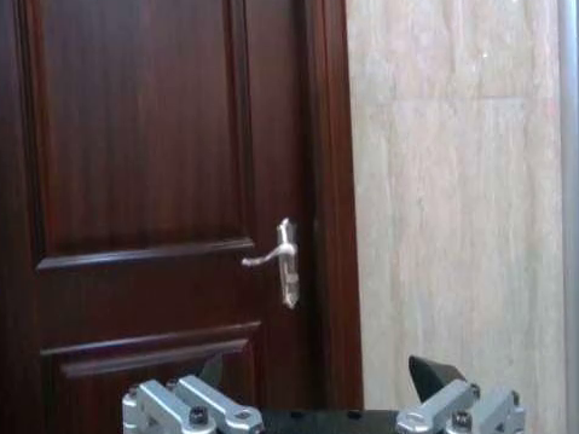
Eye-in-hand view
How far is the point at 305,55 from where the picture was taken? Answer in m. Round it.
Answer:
~0.83 metres
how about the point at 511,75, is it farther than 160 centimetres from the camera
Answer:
No
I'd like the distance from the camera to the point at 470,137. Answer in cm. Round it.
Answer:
~83 centimetres
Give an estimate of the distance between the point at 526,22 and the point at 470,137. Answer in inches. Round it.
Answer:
~9 inches
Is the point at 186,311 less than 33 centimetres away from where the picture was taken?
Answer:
No
